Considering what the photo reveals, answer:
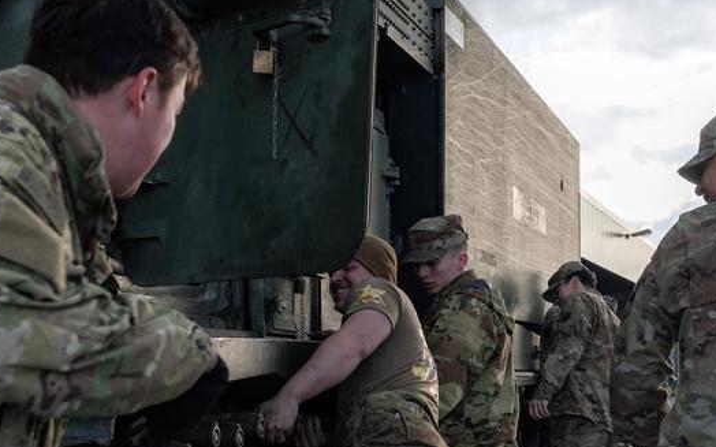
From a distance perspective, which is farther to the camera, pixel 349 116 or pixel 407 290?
pixel 407 290

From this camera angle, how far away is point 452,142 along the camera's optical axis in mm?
7458

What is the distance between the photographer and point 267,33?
415 centimetres

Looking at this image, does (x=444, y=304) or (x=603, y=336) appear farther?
(x=603, y=336)

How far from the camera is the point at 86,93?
2.05 meters

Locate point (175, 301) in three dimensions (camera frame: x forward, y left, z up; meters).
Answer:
(4.18, 0.55, -0.23)

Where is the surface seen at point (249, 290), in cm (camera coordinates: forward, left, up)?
(452, 35, -22)

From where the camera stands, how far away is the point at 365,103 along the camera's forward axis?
3.97m

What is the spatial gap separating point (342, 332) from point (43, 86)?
286cm

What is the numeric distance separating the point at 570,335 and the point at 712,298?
18.3 ft

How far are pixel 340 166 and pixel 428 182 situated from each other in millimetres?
3272

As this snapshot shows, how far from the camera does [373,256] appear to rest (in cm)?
520

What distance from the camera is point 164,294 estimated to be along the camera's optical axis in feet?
13.7

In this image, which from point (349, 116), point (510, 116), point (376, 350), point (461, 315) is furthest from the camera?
point (510, 116)

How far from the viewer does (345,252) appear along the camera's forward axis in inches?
155

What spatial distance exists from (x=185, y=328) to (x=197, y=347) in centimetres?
3

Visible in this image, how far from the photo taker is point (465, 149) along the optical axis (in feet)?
25.5

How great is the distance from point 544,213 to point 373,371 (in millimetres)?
5536

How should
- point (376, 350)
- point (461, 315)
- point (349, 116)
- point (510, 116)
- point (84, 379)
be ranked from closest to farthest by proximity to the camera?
point (84, 379)
point (349, 116)
point (376, 350)
point (461, 315)
point (510, 116)

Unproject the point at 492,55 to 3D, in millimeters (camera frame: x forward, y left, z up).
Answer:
(8739, -846, 1057)

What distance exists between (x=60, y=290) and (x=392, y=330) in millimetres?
3274

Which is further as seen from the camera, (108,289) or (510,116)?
(510,116)

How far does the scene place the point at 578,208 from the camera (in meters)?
12.3
